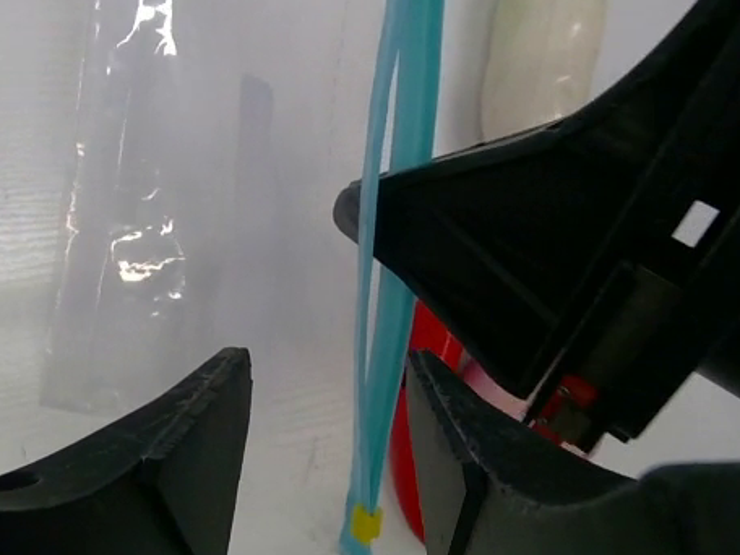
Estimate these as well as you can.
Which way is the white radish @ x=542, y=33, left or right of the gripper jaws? Right.
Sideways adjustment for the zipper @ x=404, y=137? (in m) Right by 0.020 metres.
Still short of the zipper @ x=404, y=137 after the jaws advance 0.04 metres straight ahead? Yes.
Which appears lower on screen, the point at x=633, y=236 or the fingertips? The fingertips.
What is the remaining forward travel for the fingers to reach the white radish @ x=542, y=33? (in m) Approximately 0.222 metres.
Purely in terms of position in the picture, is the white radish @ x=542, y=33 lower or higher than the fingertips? Higher.
